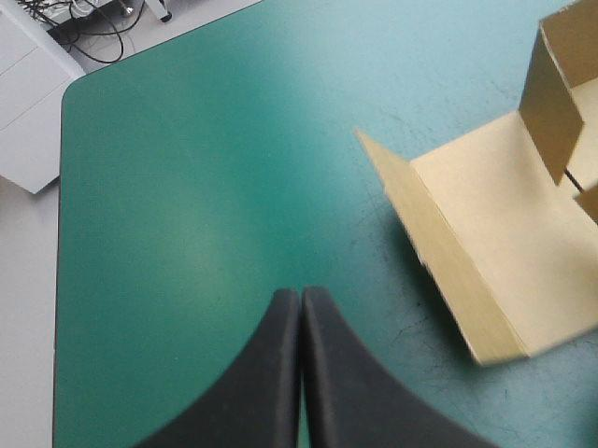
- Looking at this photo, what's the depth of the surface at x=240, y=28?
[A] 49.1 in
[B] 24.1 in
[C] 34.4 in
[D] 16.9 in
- B
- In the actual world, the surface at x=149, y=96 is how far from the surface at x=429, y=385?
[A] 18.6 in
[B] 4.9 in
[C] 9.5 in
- A
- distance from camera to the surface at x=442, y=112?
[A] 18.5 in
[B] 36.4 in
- A
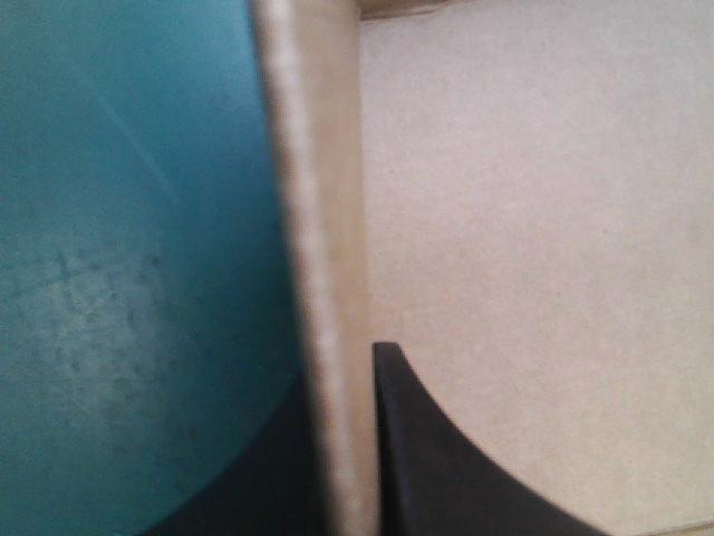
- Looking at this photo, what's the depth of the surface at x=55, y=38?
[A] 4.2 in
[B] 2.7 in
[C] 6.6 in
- C
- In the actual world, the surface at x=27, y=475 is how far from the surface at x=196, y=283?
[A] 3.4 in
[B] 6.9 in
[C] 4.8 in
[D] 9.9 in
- A
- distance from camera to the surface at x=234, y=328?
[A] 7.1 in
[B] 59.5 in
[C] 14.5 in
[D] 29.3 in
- A
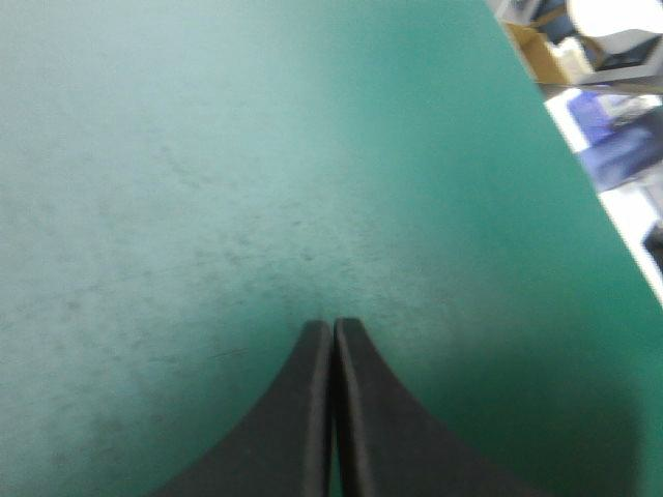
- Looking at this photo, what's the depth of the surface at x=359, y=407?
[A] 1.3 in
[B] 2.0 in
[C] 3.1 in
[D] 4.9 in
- C
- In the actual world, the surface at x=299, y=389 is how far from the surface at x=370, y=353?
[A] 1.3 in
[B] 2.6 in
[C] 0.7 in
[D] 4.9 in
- C
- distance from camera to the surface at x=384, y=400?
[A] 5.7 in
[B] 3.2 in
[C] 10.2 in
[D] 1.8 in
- B
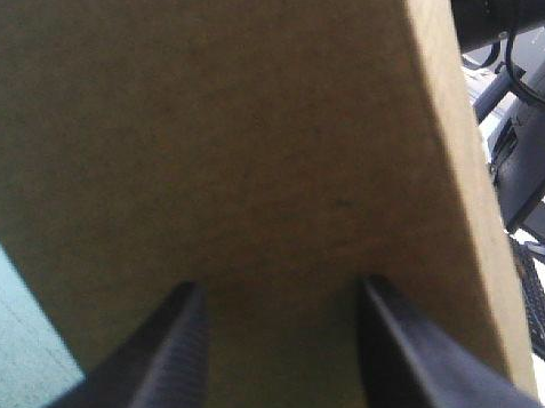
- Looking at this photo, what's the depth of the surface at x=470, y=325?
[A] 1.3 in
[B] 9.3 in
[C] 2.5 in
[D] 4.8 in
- D
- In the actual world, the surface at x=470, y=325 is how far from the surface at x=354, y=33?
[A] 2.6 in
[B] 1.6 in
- A
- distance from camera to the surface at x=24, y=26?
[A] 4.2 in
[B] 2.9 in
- A
